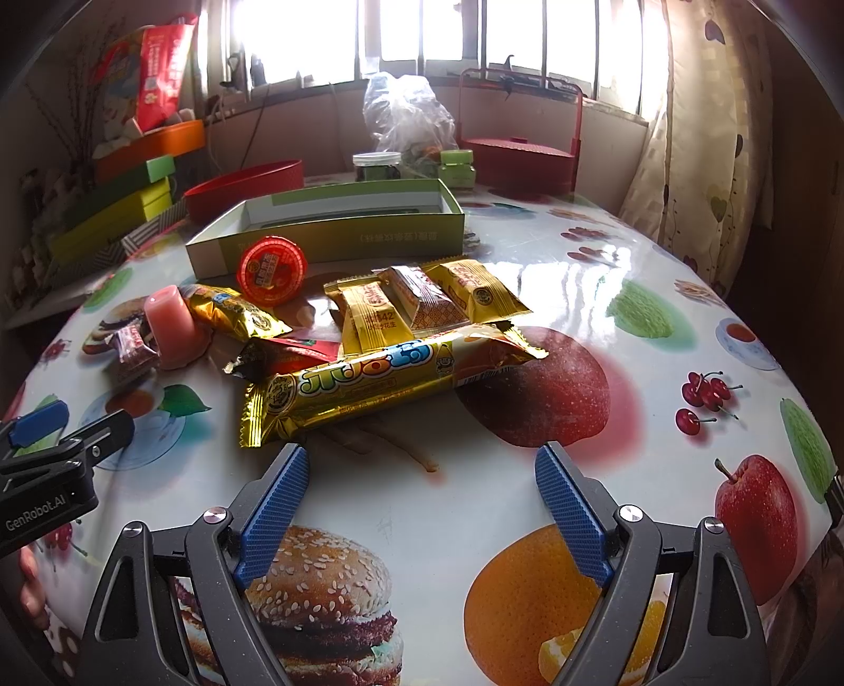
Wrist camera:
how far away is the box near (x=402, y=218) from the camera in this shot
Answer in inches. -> The range from the camera to the box near (x=402, y=218) is 9.1 inches.
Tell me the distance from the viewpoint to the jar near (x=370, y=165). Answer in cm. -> The distance from the camera to the jar near (x=370, y=165) is 39.1 centimetres.
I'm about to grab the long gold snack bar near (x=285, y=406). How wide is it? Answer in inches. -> The width of the long gold snack bar near (x=285, y=406) is 0.9 inches.
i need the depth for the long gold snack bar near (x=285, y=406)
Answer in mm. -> Measured from the camera, the long gold snack bar near (x=285, y=406) is 119 millimetres away.
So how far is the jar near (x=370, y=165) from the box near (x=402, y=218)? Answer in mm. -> Measured point to point, the jar near (x=370, y=165) and the box near (x=402, y=218) are 234 millimetres apart.
